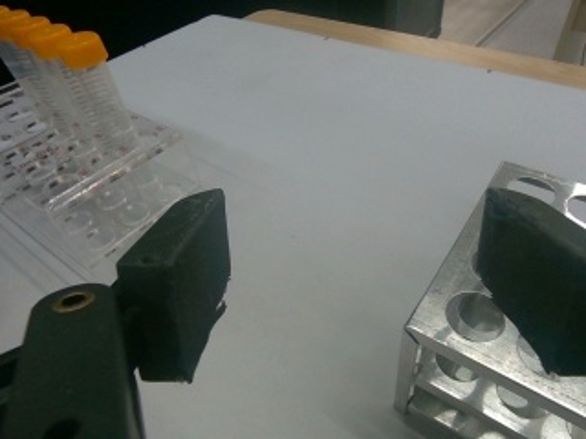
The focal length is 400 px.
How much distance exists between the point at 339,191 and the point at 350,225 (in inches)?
1.41

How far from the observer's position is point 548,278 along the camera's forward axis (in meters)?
0.070

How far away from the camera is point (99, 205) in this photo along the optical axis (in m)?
0.251

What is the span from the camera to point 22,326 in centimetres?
23.7

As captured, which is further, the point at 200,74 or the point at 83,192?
the point at 200,74

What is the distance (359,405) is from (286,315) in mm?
61

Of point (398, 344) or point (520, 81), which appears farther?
point (520, 81)

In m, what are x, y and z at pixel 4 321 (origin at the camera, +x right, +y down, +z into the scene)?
(-0.165, 0.058, 0.241)

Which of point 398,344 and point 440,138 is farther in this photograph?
point 440,138

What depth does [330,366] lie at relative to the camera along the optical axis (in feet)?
0.639

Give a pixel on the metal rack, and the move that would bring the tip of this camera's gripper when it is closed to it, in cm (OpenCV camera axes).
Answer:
[489, 337], offset (4.3, 3.0, 0.7)

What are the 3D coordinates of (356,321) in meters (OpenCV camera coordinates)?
(0.034, 0.054, 0.210)

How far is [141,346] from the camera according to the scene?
0.073 m

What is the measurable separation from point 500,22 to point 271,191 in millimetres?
2544

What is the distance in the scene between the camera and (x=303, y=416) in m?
0.180

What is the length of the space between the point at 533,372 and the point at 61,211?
20.3 cm

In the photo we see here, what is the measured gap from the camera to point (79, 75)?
22.7 cm

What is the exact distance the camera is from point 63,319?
6.6 centimetres
